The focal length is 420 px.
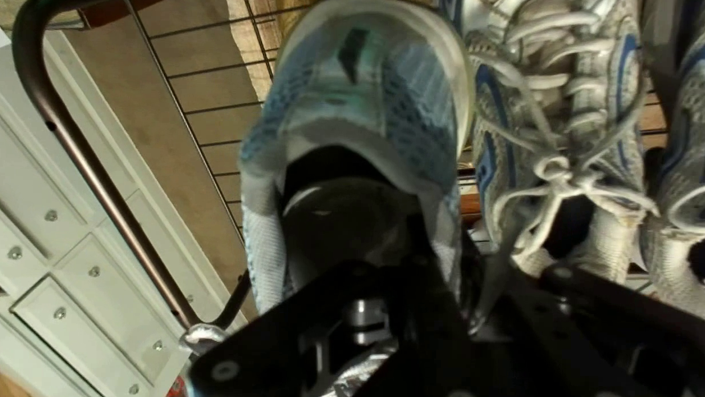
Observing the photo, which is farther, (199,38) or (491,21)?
(199,38)

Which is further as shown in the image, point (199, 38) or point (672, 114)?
point (199, 38)

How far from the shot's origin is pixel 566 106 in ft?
0.689

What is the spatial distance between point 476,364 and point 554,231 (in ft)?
0.776

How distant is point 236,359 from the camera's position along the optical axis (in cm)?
8.7

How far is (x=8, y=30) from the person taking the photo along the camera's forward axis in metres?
1.104

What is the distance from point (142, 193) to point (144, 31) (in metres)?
1.686

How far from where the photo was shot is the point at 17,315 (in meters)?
1.262

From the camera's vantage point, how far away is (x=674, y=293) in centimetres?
24.5

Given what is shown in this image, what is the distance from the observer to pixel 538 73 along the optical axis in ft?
0.684

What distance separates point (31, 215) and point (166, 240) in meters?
0.615

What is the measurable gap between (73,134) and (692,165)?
341 millimetres

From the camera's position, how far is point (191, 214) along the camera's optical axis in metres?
1.982

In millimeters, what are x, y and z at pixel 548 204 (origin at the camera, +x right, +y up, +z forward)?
(95, -3, 202)

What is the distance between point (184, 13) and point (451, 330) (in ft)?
5.251

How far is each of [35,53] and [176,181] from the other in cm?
175.5

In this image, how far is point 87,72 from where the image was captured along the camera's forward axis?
1617 mm

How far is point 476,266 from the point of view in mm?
126

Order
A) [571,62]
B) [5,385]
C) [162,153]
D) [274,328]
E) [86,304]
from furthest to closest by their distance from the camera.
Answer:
[162,153]
[86,304]
[5,385]
[571,62]
[274,328]

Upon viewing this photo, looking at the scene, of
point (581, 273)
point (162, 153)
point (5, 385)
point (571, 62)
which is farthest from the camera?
point (162, 153)

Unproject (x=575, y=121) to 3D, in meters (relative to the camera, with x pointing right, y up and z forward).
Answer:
(0.109, 0.037, 0.205)

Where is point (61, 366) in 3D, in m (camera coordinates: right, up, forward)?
(-0.948, -0.546, 1.367)

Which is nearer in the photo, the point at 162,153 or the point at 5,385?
the point at 5,385
